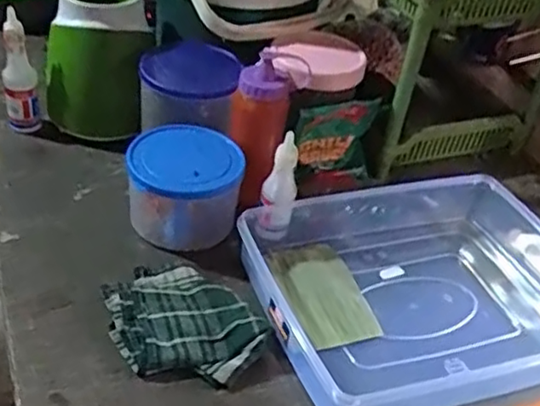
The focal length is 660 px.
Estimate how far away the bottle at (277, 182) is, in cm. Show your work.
Edges: (292, 130), (265, 239)
Actual size ≈ 13.4 cm
Apparent size = √((292 - 265)² + (239 - 130)²) = 112 px
Distance from the camera = focal length · actual size / apparent size = 660 · 13.4 / 112 = 79.0 cm
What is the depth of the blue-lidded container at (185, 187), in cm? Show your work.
Edges: (182, 124), (182, 251)
Actual size ≈ 15.7 cm
Apparent size = 251 - 124 = 127 px
Distance from the camera = focal length · actual size / apparent size = 660 · 15.7 / 127 = 81.6 cm
